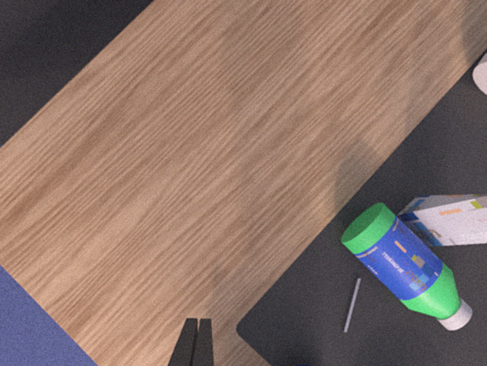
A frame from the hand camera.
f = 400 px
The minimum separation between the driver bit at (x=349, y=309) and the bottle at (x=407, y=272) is 17mm.
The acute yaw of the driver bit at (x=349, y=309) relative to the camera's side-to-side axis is 74°.
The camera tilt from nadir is 3°.
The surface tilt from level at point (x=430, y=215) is 77°.
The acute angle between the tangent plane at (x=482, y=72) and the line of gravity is 0°.
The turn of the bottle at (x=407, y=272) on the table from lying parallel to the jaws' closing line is 43°.
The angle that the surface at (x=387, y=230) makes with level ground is 15°.
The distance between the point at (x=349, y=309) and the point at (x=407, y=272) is 77mm.
